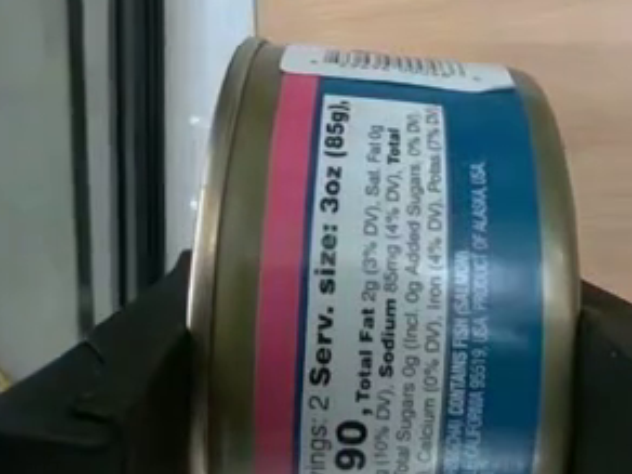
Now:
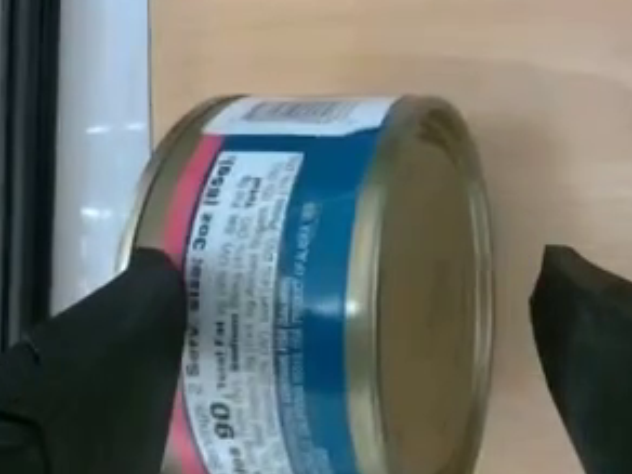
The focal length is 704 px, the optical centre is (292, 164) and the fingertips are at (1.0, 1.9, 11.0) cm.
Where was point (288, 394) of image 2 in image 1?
[459, 404]
